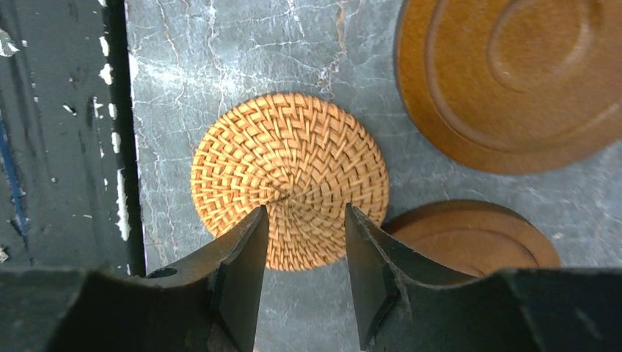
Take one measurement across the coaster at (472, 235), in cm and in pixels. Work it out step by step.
Actual span ≈ 8.5 cm
Opposite edges: (398, 216), (559, 260)
Span in the image = √((559 - 398)² + (260 - 216)²) = 167 px
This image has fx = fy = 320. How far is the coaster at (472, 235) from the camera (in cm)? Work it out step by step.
Distance = focal length · actual span / span in the image = 320 · 8.5 / 167 = 16.3 cm
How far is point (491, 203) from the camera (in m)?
0.159
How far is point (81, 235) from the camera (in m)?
0.186
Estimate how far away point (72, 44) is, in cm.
14.1
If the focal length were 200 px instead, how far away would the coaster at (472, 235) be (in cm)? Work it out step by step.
Distance = focal length · actual span / span in the image = 200 · 8.5 / 167 = 10.2 cm
